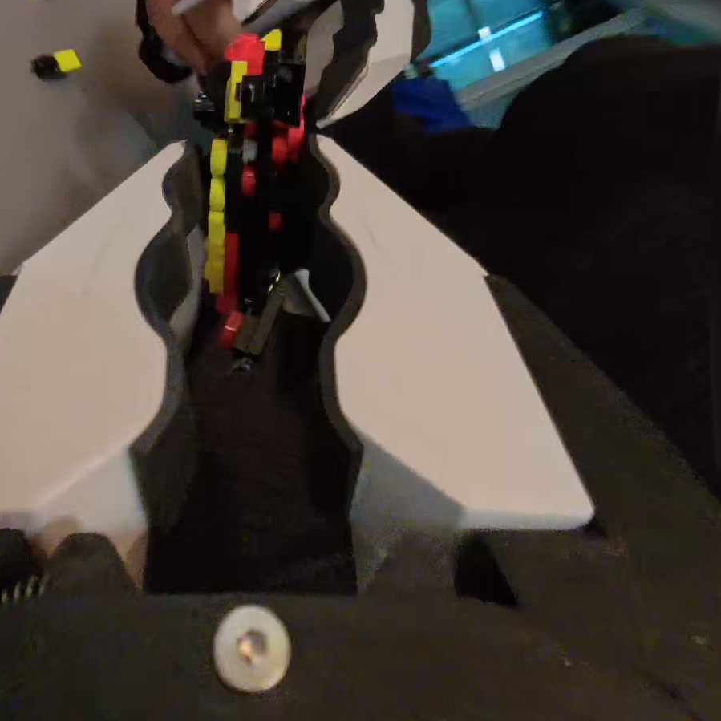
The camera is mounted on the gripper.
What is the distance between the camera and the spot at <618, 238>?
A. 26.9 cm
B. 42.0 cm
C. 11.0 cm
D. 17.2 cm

A.

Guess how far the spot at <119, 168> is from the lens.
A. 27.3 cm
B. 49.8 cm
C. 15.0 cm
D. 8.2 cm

A.

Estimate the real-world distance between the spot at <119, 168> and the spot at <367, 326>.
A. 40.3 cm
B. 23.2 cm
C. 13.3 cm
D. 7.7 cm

B.

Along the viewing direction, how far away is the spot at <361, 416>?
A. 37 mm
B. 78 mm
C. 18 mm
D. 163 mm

B.

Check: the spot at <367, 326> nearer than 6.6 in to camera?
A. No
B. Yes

B.

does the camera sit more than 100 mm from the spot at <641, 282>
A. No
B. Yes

B.

